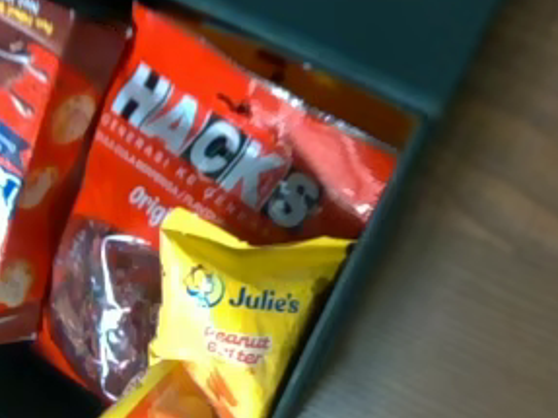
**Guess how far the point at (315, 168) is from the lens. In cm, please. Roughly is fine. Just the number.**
22

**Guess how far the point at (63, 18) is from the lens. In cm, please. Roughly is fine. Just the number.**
22

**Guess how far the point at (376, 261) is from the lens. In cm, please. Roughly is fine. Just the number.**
28

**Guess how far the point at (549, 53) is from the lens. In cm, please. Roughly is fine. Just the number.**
25

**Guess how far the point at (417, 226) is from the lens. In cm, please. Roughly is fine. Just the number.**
27

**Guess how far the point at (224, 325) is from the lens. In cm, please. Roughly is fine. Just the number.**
21

